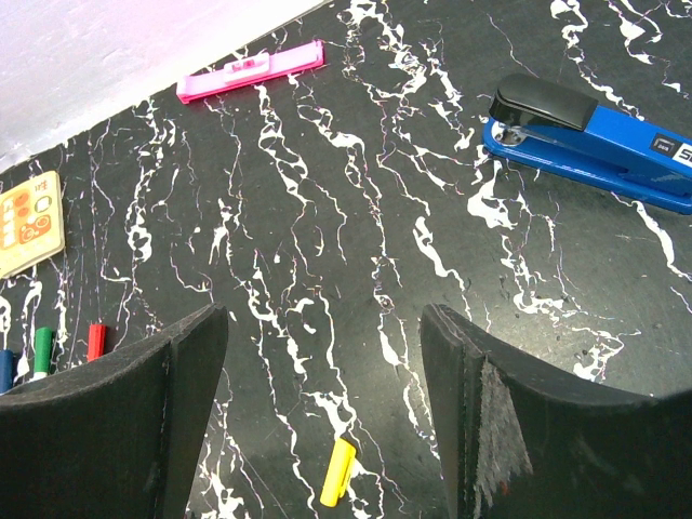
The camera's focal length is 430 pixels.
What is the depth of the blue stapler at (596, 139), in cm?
28.5
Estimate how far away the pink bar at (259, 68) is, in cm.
45.0
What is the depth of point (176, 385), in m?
0.100
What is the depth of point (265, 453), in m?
0.307
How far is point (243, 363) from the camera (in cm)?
33.4
